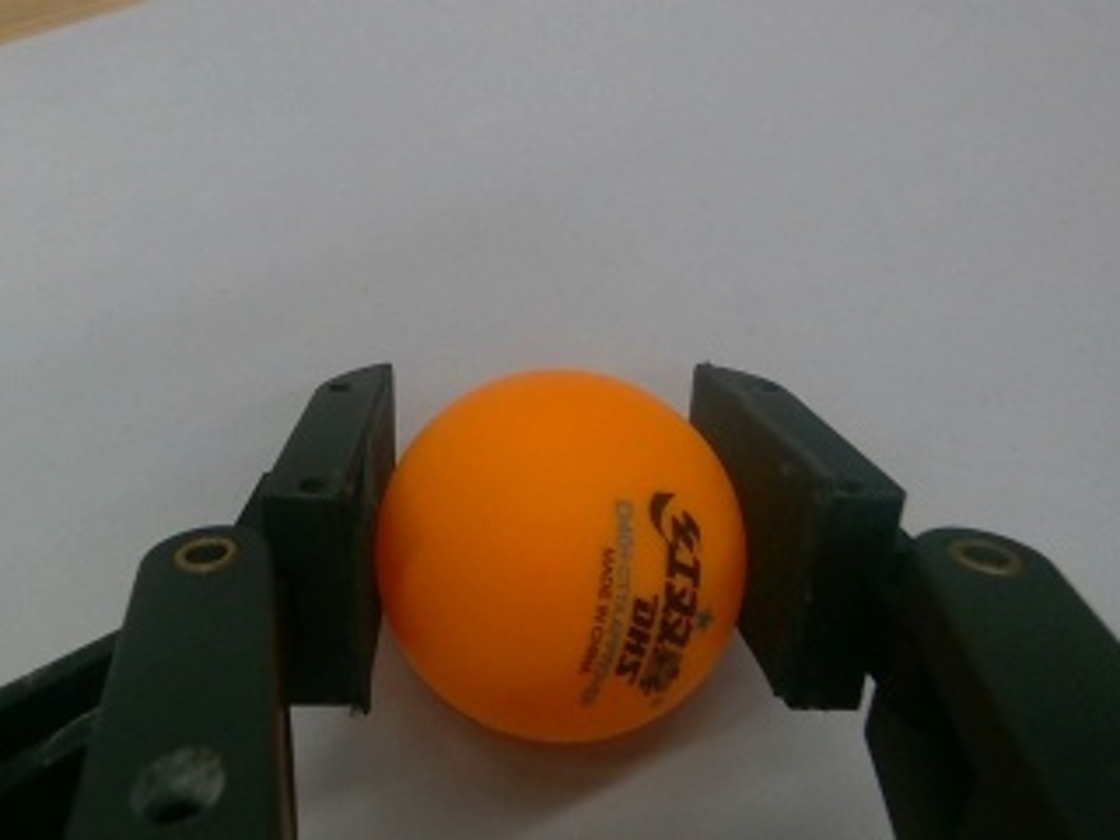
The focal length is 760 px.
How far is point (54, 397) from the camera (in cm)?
12.1
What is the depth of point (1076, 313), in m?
0.125
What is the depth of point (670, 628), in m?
0.061
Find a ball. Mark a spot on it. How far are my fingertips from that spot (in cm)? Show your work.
Where the fingertips would meet: pixel (533, 433), depth ≈ 11.2 cm
Ball: pixel (561, 523), depth ≈ 6.1 cm
Ahead = object depth - fingertip depth = 6.1 - 11.2 = -5.1 cm
Right of the fingertips ≈ -0.2 cm
Down from the fingertips ≈ 0.6 cm
Straight-line distance = √(ahead² + right² + down²) = √((-5.1)² + (-0.2)² + 0.6²) = 5.1 cm
